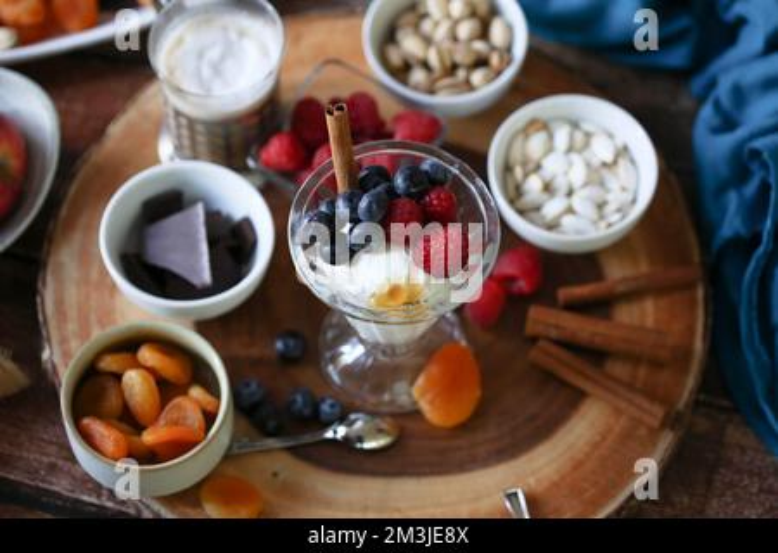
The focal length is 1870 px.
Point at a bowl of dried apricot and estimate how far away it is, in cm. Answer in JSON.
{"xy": [147, 408], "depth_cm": 86.6}
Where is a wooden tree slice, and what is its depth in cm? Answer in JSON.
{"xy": [424, 457], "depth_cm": 89.4}
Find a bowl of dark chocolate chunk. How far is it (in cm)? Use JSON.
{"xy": [187, 239], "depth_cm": 91.0}
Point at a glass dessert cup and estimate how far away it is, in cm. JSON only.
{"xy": [389, 286], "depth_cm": 81.5}
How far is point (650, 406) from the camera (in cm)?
90.0
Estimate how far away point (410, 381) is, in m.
0.916
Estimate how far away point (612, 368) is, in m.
0.921
